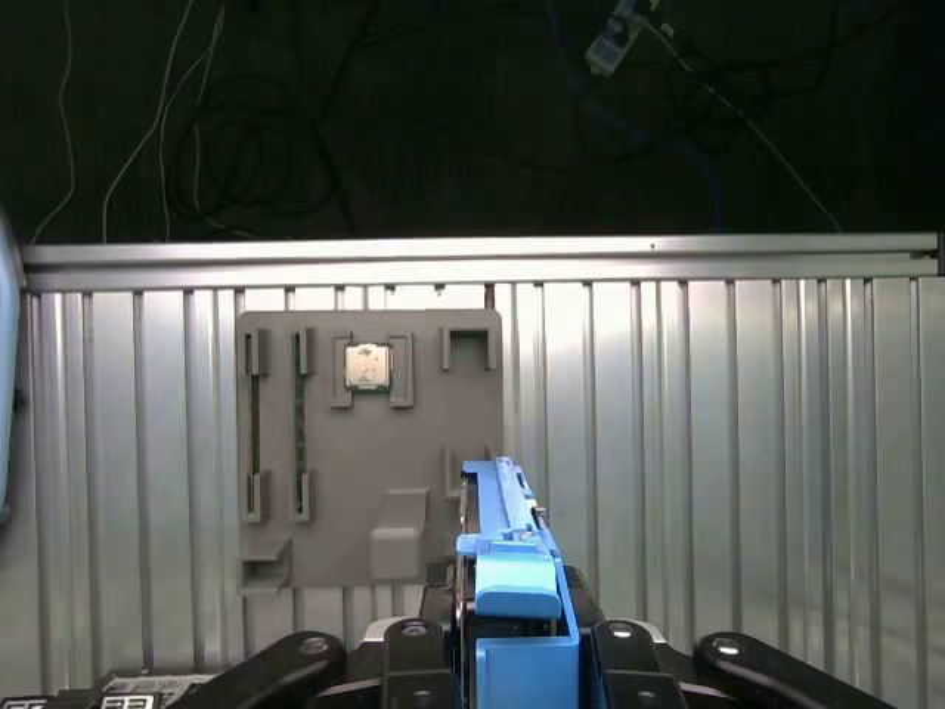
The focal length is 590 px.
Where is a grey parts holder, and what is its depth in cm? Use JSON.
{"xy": [365, 406], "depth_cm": 45.5}
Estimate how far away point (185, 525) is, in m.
0.460
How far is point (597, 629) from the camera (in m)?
0.116
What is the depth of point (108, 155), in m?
1.287
